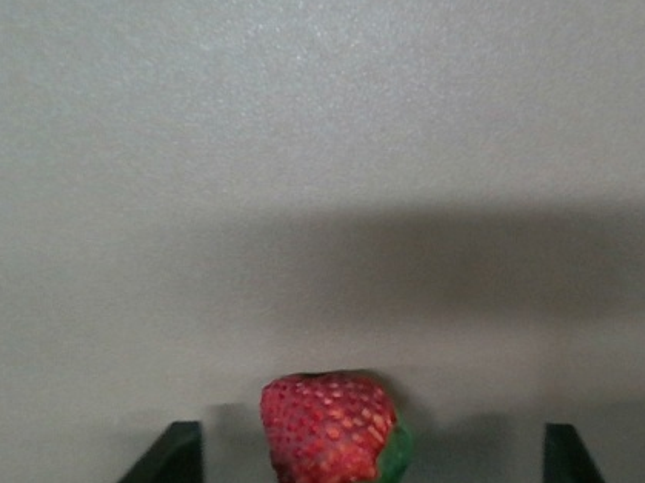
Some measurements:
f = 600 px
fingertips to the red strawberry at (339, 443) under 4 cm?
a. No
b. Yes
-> b.
